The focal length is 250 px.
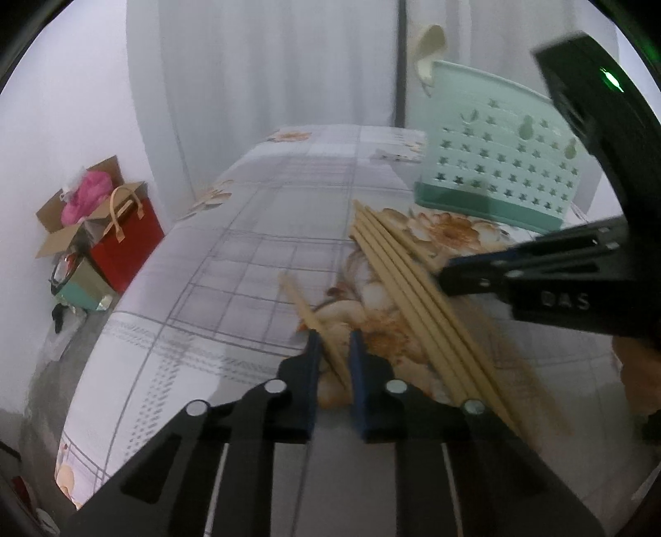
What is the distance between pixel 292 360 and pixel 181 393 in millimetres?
69

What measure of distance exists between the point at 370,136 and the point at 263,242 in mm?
368

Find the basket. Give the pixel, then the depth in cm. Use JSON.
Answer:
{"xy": [496, 165], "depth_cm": 18.6}

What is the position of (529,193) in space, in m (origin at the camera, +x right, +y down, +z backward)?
(0.204, -0.088, -0.191)

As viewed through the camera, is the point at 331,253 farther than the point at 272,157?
No

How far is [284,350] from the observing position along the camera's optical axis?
0.130m

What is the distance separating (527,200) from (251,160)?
36.6 centimetres

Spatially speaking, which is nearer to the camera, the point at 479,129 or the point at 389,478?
the point at 389,478

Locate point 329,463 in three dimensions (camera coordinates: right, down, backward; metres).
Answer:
(-0.001, 0.080, -0.089)

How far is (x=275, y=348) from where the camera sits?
13.0 cm

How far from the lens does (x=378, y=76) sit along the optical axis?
28.56 inches

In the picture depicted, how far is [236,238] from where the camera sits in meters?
0.197

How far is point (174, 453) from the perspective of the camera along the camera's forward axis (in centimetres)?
4.8

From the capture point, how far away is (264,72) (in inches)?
27.92

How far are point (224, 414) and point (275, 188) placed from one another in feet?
0.794

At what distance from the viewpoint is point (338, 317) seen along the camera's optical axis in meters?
0.145

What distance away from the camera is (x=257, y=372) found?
120mm

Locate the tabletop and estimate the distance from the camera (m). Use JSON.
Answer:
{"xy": [248, 256], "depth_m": 0.182}

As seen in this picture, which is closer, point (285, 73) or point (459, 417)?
point (459, 417)
